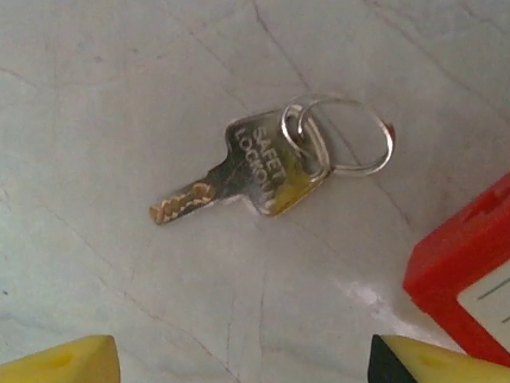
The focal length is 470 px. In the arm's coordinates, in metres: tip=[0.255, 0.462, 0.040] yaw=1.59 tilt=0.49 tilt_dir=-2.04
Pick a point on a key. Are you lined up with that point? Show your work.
Key: at (262, 170)
Where the gripper would land: (288, 303)
Error right in the image ~ -0.005 m
Error up in the image ~ 0.033 m
Image right, in the arm's axes = (cos(yaw), sin(yaw)) = (cos(1.59), sin(1.59)) = (-0.019, 1.000)
Image up, in the arm's axes = (-sin(yaw), cos(yaw)) = (-1.000, -0.019)
Move = error right * image right + error up * image up = -0.005 * (-0.019, 1.000) + 0.033 * (-1.000, -0.019) = (-0.033, -0.006) m
Target = tip + move = (0.255, 0.462) + (-0.033, -0.006) = (0.222, 0.456) m
Distance to move = sqrt((-0.033)**2 + (-0.006)**2) = 0.034 m
Lined up (within 0.02 m)? 0.034 >= 0.02, so no
